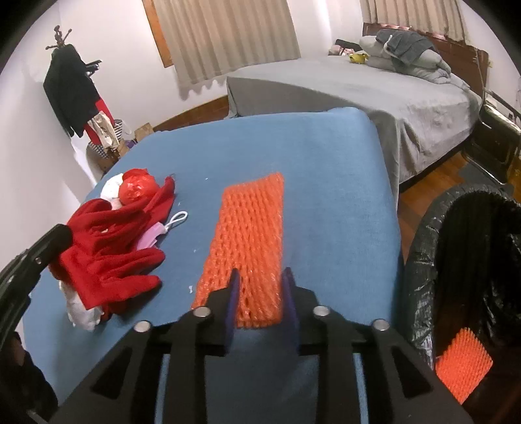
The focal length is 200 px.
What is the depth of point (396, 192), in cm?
58.2
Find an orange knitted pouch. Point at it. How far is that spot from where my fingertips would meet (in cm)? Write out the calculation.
Where the fingertips would meet: at (262, 277), depth ≈ 12.9 cm
Orange knitted pouch: at (246, 242), depth ≈ 14.5 cm
Ahead = object depth - fingertip depth = 14.5 - 12.9 = 1.6 cm
Right of the fingertips ≈ -1.1 cm
Down from the fingertips ≈ -2.2 cm
Total distance = √(ahead² + right² + down²) = √(1.6² + (-1.1)² + (-2.2)²) = 2.9 cm
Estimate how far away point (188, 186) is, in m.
0.249
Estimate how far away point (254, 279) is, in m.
0.126
